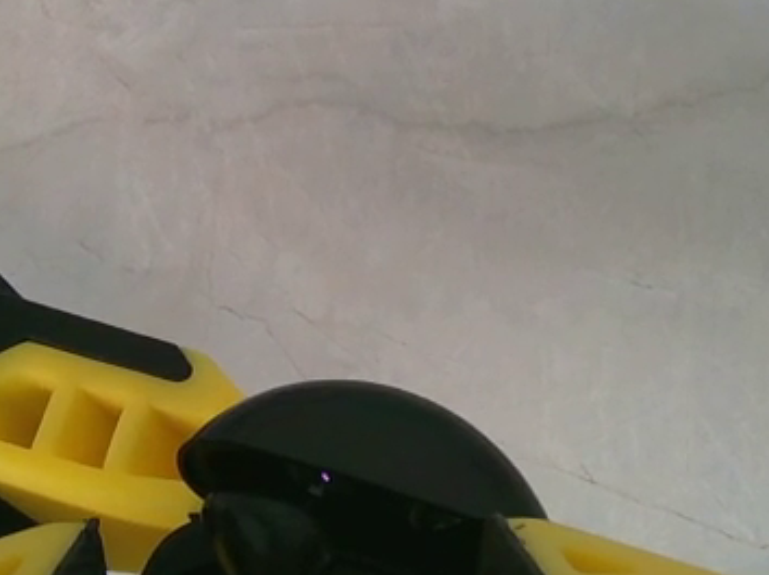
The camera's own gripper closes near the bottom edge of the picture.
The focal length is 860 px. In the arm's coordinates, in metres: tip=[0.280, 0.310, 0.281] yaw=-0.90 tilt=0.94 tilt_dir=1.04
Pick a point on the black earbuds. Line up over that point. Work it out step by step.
Black earbuds: pixel (270, 571)
Where the gripper would land: (307, 566)
Gap right in the picture ≈ -0.004 m
Gap up in the picture ≈ 0.000 m
Picture right, in the arm's axes = (cos(yaw), sin(yaw)) = (cos(-0.90), sin(-0.90)) = (0.622, -0.783)
Picture up, in the arm's axes = (-sin(yaw), cos(yaw)) = (0.783, 0.622)
Move = gap right · picture right + gap up · picture up = -0.004 · (0.622, -0.783) + 0.000 · (0.783, 0.622) = (-0.002, 0.003) m
Target = tip + move = (0.280, 0.310) + (-0.002, 0.003) = (0.278, 0.313) m
Distance to move = √((-0.002)² + 0.003²) = 0.004 m
Lined up to begin with (within 0.02 m)? 0.004 < 0.02, so yes
